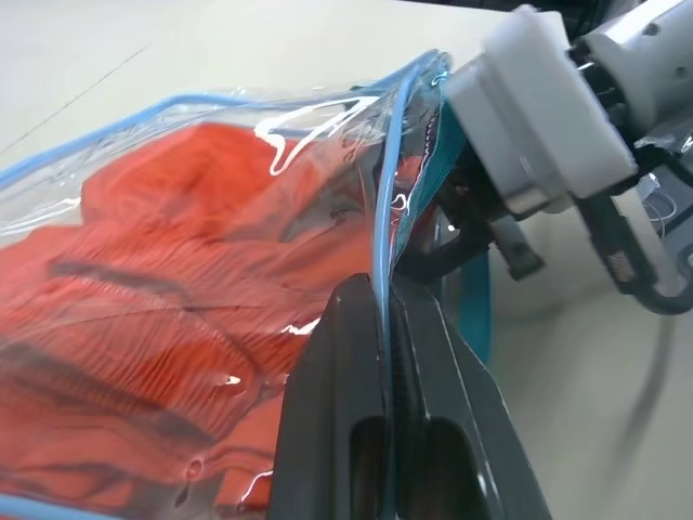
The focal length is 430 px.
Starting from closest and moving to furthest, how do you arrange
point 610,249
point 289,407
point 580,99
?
point 289,407
point 580,99
point 610,249

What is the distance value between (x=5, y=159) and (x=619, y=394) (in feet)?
1.141

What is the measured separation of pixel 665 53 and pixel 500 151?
2.55 inches

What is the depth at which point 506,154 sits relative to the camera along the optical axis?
0.389ft

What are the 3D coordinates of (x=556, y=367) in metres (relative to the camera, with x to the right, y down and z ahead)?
(0.080, 0.041, 0.162)

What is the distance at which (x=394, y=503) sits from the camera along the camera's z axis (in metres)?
0.068

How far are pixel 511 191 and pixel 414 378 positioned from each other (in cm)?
8.1

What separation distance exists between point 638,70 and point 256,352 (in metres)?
0.142

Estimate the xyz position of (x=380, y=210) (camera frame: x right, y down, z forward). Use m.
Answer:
(0.008, -0.011, 0.096)

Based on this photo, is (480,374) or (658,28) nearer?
(480,374)

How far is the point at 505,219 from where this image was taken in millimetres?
153

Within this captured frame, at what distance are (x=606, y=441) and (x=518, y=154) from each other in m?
0.104

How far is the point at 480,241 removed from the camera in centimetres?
16.0

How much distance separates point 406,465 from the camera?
64mm

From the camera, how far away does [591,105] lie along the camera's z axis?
10.2 cm

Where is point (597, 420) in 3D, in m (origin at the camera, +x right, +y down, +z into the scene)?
(0.089, 0.056, 0.149)

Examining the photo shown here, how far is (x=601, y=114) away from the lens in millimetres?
103

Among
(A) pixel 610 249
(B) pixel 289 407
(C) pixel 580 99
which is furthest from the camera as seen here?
(A) pixel 610 249

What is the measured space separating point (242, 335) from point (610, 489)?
0.412ft

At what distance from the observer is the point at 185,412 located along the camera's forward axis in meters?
0.109

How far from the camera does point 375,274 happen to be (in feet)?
0.276

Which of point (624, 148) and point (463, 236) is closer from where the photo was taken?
point (624, 148)

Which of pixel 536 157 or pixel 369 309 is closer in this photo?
pixel 369 309
